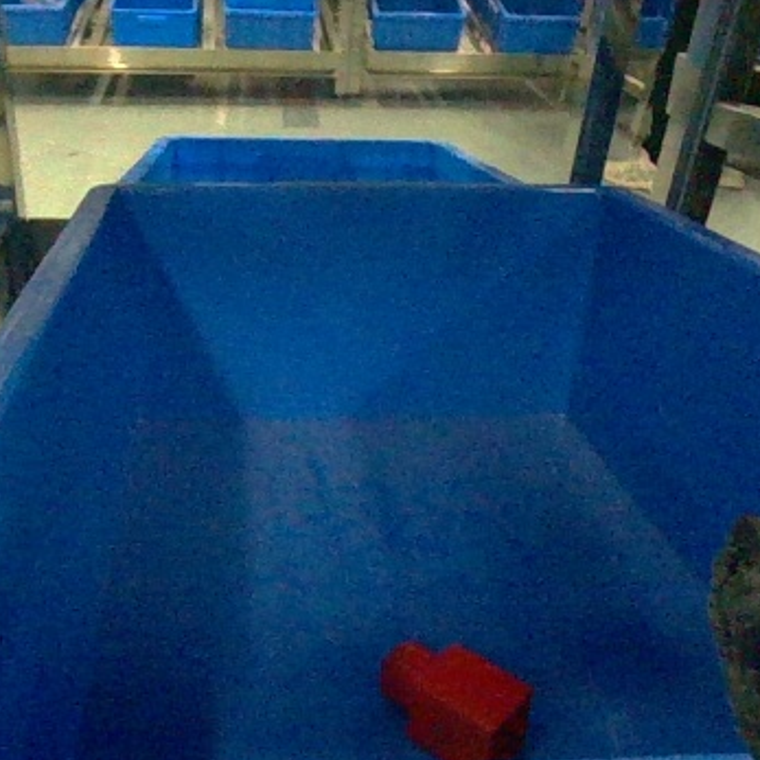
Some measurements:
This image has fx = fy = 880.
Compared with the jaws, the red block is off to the right.
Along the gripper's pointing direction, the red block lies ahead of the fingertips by 0.149 meters.
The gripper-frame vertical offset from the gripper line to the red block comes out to 0.224 meters down.
